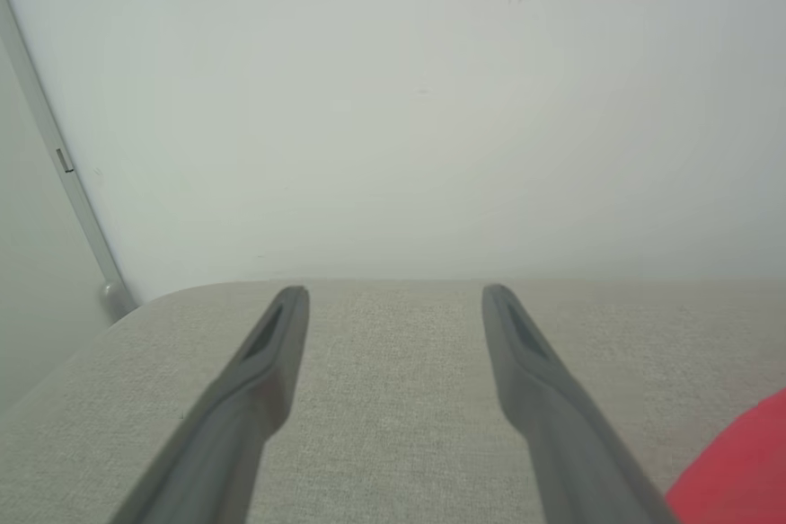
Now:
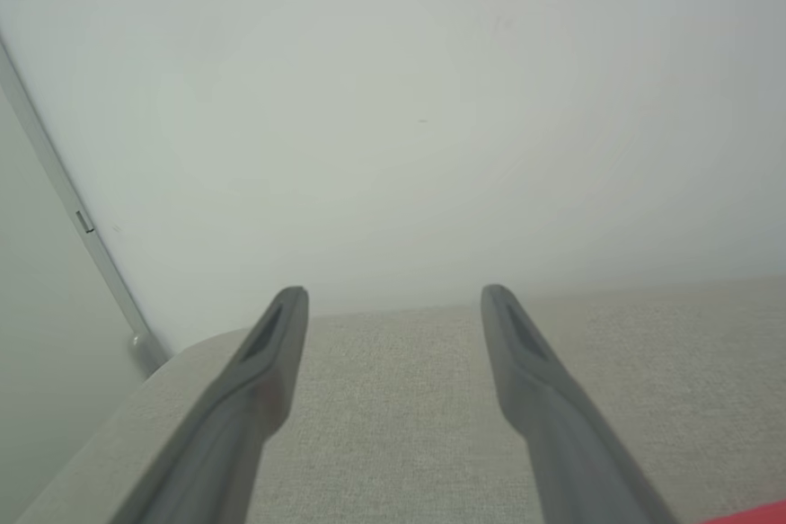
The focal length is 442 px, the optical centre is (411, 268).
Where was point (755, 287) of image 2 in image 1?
[739, 286]
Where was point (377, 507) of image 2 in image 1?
[337, 465]
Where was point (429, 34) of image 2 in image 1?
out of view
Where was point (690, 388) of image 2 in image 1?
[666, 376]
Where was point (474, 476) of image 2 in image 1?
[440, 443]
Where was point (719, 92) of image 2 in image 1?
[725, 90]
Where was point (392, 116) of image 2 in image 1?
[392, 79]
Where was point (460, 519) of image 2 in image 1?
[421, 484]
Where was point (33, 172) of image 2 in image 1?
[12, 100]
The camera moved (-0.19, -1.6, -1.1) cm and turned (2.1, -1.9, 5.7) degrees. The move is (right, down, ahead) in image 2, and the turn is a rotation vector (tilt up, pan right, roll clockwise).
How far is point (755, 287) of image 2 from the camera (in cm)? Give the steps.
Match in image 1: (739, 286)
Lens distortion: too large to triangulate
Depth ~ 38.4 cm
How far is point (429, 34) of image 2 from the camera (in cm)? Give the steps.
Match in image 1: out of view, so can't triangulate
Depth ~ 50.9 cm
